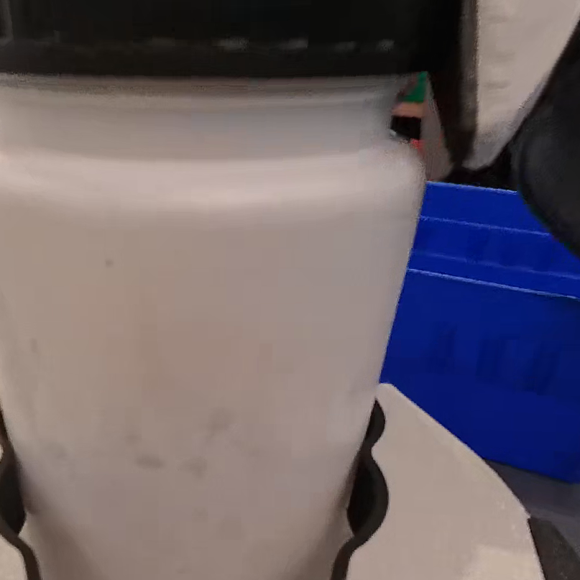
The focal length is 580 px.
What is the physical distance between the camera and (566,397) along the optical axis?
0.990ft

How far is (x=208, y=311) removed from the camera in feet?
0.227

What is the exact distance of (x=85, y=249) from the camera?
0.066 meters

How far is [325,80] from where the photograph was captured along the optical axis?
70mm

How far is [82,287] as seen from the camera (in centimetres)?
6.8

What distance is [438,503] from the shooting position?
0.090 metres

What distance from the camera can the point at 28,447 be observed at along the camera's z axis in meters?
0.084

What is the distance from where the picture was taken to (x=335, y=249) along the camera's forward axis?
0.074 metres

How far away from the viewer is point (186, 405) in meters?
0.073
